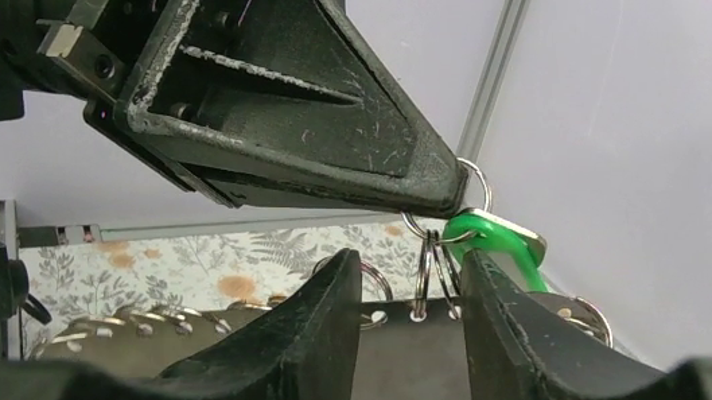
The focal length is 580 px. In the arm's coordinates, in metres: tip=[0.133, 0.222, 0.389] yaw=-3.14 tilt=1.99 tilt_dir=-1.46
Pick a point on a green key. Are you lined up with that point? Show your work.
Green key: at (497, 244)
Where the gripper would land if it went straight down: (410, 261)
Offset right in the picture ≈ 0.019 m
Offset up in the picture ≈ -0.004 m
Picture right, in the arm's axes = (cos(yaw), sin(yaw)) = (cos(-3.14), sin(-3.14)) = (-1.000, -0.002)
Picture up, in the arm's axes = (-sin(yaw), cos(yaw)) = (0.002, -1.000)
Move = offset right × picture right + offset up × picture up = 0.019 × (-1.000, -0.002) + (-0.004) × (0.002, -1.000) = (-0.019, 0.004) m
Target = tip + move = (0.133, 0.222) + (-0.019, 0.004) = (0.114, 0.226) m
Distance to move = √((-0.019)² + 0.004²) = 0.019 m
Lined up (within 0.02 m)? 0.019 < 0.02, so yes
